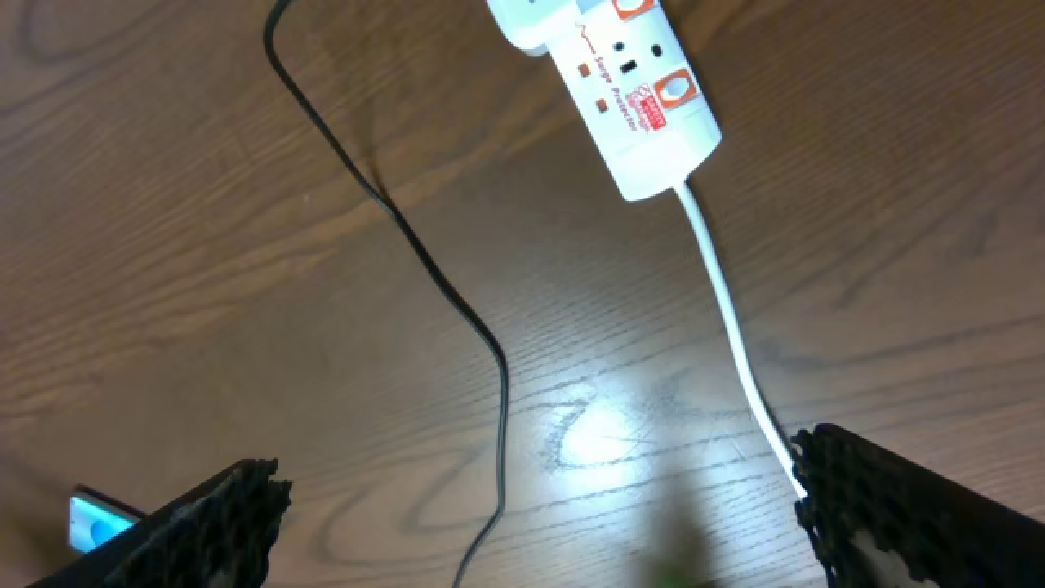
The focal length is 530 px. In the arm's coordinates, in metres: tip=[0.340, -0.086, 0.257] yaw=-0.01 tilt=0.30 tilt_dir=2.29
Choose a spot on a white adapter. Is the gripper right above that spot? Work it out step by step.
White adapter: at (608, 38)
Where the gripper would land: (602, 263)
Error right in the picture ~ 0.001 m
Error up in the picture ~ 0.131 m
Picture right, in the arm's axes = (cos(yaw), sin(yaw)) = (cos(-0.01), sin(-0.01)) = (1.000, -0.010)
Picture up, in the arm's axes = (-sin(yaw), cos(yaw)) = (0.010, 1.000)
Move = error right * picture right + error up * picture up = 0.001 * (1.000, -0.010) + 0.131 * (0.010, 1.000) = (0.002, 0.131) m
Target = tip + move = (0.340, -0.086) + (0.002, 0.131) = (0.342, 0.045) m
Length of the move = sqrt(0.002**2 + 0.131**2) = 0.131 m
Lined up (within 0.02 m)? 0.131 >= 0.02, so no
